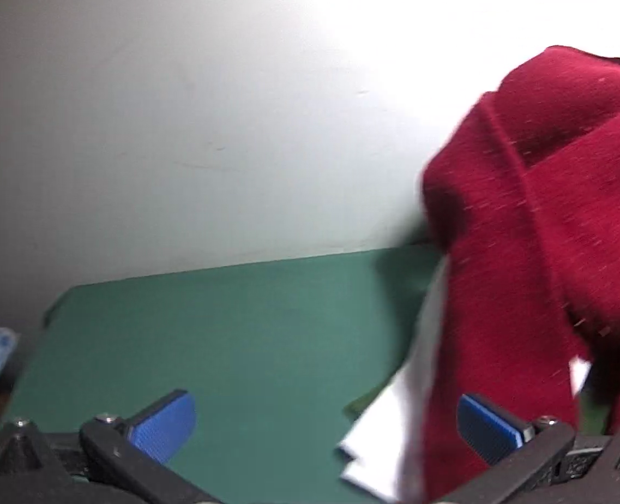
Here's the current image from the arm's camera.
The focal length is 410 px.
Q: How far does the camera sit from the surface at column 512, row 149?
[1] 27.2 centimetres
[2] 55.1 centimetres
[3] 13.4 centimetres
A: 1
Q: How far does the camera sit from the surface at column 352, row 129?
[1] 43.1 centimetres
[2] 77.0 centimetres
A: 1
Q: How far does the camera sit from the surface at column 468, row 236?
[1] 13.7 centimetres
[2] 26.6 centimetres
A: 2
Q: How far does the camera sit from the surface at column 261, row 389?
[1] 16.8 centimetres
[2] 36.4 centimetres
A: 2
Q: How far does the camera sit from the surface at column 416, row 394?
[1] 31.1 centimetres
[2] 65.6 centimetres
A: 1
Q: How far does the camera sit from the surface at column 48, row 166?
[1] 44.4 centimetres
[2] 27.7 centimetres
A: 1
